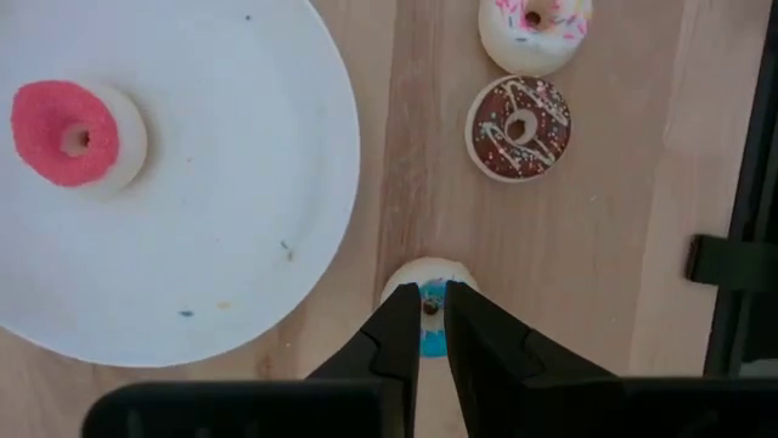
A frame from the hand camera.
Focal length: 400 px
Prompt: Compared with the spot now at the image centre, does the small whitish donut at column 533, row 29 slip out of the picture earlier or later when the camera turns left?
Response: earlier

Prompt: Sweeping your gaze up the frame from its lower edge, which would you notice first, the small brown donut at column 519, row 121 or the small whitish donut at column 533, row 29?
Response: the small brown donut

